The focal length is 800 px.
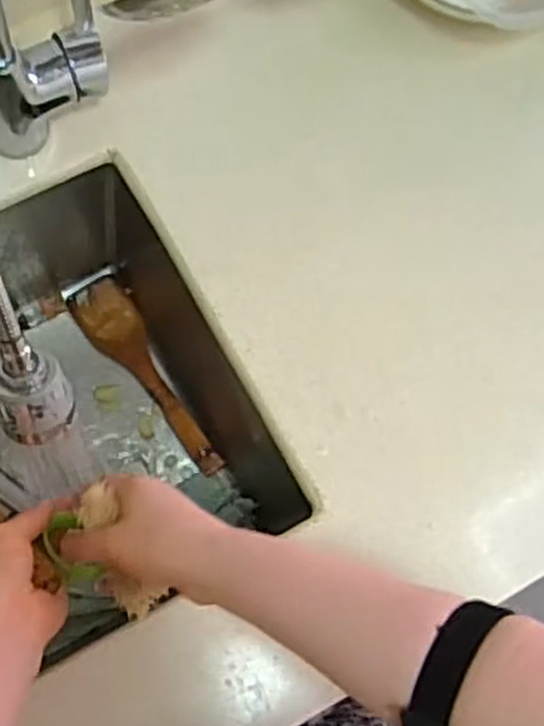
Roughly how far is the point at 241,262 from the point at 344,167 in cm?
11.7

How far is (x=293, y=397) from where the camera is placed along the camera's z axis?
0.620m

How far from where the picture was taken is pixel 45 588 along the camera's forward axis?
0.494 metres

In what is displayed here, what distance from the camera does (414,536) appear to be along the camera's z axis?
1.993 feet

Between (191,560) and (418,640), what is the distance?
0.133 meters

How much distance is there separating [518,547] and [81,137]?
1.528 feet

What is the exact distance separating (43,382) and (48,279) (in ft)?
1.261

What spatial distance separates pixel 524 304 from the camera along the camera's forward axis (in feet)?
2.195

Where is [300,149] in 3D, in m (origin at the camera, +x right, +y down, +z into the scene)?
(0.021, -0.171, 0.677)

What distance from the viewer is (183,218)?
650 mm

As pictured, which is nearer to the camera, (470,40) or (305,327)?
(305,327)

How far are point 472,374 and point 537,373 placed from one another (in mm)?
53

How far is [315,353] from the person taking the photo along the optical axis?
0.633 metres

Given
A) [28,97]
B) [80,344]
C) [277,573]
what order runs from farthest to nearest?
1. [80,344]
2. [28,97]
3. [277,573]

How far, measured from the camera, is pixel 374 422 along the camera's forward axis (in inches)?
24.75

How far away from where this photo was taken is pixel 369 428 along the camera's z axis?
627 mm

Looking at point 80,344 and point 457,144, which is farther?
point 80,344

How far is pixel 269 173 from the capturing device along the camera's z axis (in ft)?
2.194

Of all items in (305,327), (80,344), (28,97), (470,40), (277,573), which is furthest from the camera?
(80,344)

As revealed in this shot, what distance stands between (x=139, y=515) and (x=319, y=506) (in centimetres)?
17.1

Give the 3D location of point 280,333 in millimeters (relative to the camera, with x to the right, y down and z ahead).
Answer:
(5, -21, 631)

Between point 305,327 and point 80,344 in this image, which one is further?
point 80,344

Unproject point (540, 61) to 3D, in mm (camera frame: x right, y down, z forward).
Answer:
(220, -247, 726)
